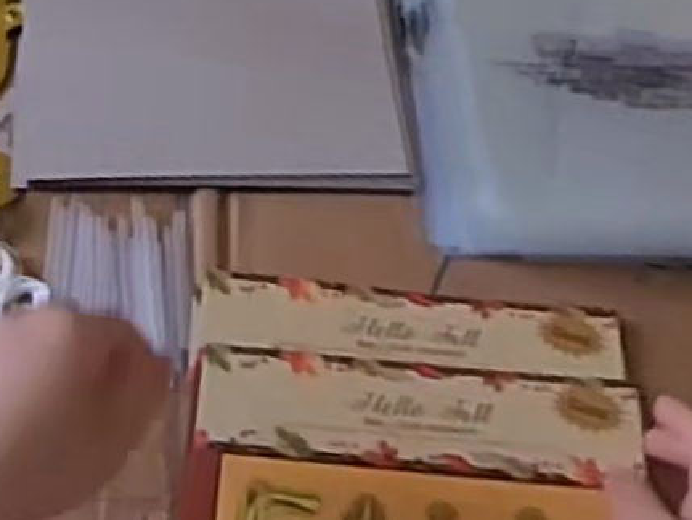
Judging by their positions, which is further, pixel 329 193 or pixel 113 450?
pixel 329 193

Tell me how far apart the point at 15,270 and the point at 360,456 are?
0.618 feet

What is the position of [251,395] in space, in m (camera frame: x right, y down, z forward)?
(-0.042, 0.060, 0.551)

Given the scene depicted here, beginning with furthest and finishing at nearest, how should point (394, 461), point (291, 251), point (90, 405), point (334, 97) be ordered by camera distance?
point (334, 97) → point (291, 251) → point (394, 461) → point (90, 405)

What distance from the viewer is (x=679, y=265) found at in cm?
64.2

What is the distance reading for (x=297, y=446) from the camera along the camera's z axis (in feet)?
1.772

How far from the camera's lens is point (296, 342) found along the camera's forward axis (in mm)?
575

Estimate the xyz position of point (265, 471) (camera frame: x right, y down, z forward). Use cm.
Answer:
(-3.4, 9.1, 53.1)

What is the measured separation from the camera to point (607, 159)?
666 mm

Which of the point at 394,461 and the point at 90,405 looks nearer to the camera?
the point at 90,405

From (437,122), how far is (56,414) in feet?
1.105

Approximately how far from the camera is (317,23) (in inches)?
27.90

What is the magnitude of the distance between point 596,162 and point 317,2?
18.1cm

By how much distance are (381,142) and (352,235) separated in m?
0.064

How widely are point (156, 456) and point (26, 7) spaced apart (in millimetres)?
289

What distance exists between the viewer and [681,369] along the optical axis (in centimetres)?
60.2

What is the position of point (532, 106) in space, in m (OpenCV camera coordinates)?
(0.097, -0.080, 0.680)

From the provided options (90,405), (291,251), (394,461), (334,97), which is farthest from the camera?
(334,97)

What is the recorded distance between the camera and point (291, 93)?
0.681m

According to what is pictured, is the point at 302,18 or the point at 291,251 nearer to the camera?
the point at 291,251

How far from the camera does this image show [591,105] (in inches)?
27.18

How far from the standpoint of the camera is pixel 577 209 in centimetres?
64.4

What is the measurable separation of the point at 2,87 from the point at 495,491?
0.337 meters
